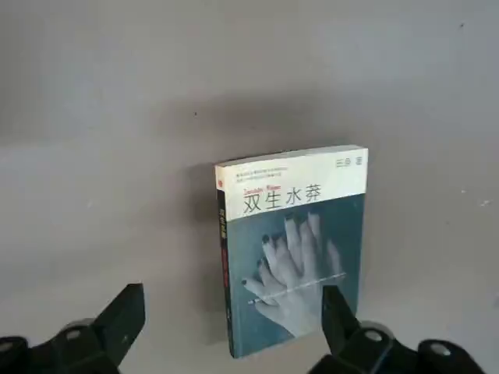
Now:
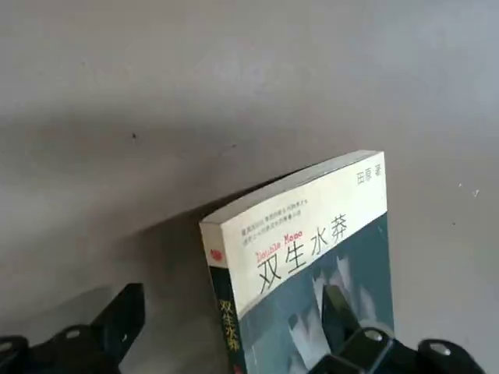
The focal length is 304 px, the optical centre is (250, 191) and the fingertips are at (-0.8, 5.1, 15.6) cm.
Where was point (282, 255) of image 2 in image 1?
[263, 196]
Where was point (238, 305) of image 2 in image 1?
[227, 213]
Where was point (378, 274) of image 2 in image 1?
[348, 237]
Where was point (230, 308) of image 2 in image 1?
[223, 214]
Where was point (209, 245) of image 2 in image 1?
[218, 177]
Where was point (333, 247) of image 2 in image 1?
[305, 203]
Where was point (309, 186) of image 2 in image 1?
[291, 160]
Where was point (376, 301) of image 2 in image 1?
[342, 255]
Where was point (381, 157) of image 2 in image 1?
[364, 152]
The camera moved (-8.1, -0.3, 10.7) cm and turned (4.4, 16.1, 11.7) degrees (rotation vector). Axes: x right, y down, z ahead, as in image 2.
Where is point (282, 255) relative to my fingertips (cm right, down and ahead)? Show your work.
Same point in image 1: (263, 196)
Lens distortion: small
Corrected for the turn = (263, 196) rotated by (-4.4, -16.1, -11.7) degrees = (180, 226)
Disparity in x = 180 - 282 = -102 px
Pixels from centre = 180 - 250 = -70 px
Depth = (focal length · move right - pixels from centre · move ahead) / disparity = (304 · (-8.1) - (-70) · 10.7) / (-102) = (-2462.4 - (-749)) / (-102) = -1713.4 / (-102) = 16.8 cm
Right of the camera = (x - centre x) · depth / focal length = (282 - 250) · 16.8 / 304 = 1.8 cm
Down from the camera = (y - centre y) · depth / focal length = (255 - 191) · 16.8 / 304 = 3.5 cm
From the fingertips = (right, down, depth) - fingertips = (1.8, 3.5, 16.8) - (-0.8, 5.1, 15.6) = (2.6, -1.6, 1.2) cm
Between the fingers? maybe
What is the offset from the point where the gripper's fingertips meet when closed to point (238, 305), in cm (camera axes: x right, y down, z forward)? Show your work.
Same point in image 1: (227, 213)
Lens distortion: small
Corrected for the turn = (227, 213) rotated by (-4.4, -16.1, -11.7) degrees = (145, 252)
Disparity in x = 145 - 238 = -93 px
Pixels from centre = 145 - 250 = -105 px
Depth = (focal length · move right - pixels from centre · move ahead) / disparity = (304 · (-8.1) - (-105) · 10.7) / (-93) = (-2462.4 - (-1123.5)) / (-93) = -1338.9 / (-93) = 14.4 cm
Right of the camera = (x - centre x) · depth / focal length = (238 - 250) · 14.4 / 304 = -0.6 cm
Down from the camera = (y - centre y) · depth / focal length = (305 - 191) · 14.4 / 304 = 5.4 cm
From the fingertips = (right, down, depth) - fingertips = (-0.6, 5.4, 14.4) - (-0.8, 5.1, 15.6) = (0.2, 0.3, -1.2) cm
Between the fingers? yes
